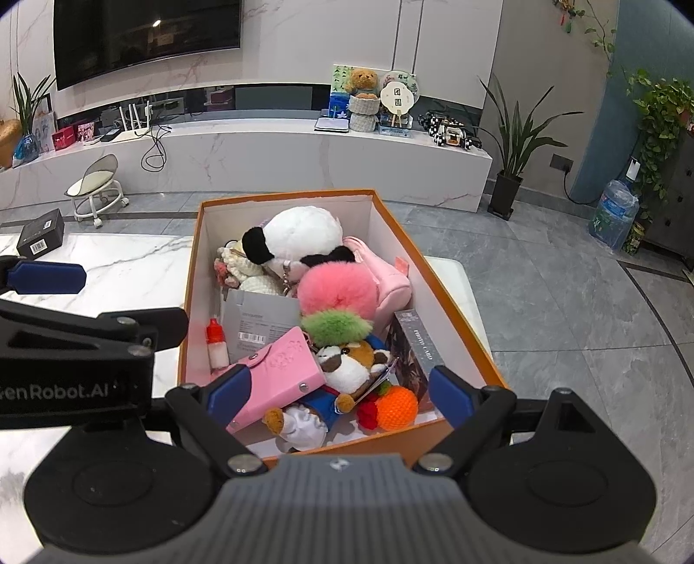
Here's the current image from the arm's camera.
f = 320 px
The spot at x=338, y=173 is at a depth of 1418 mm.
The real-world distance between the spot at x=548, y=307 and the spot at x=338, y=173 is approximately 1063 mm.
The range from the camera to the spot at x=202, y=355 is 250 mm.
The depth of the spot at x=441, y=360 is 291 mm.
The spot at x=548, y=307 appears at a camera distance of 1069 mm.
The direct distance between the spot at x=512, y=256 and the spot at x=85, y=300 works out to 1456 mm.
